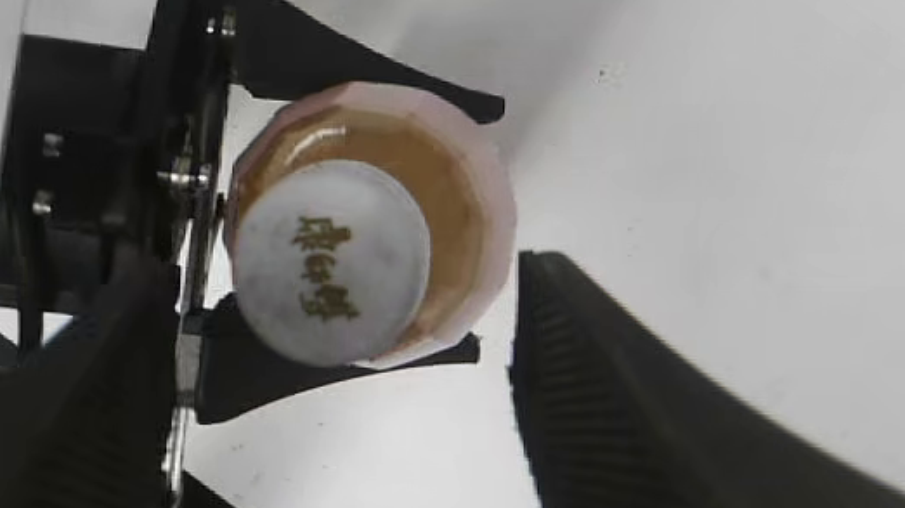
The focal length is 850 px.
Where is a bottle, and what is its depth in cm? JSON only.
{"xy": [371, 224], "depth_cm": 11.8}
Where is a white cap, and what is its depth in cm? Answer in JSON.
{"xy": [333, 247], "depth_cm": 11.7}
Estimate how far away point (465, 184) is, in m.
0.160
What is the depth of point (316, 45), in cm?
19.7
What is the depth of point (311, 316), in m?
0.117
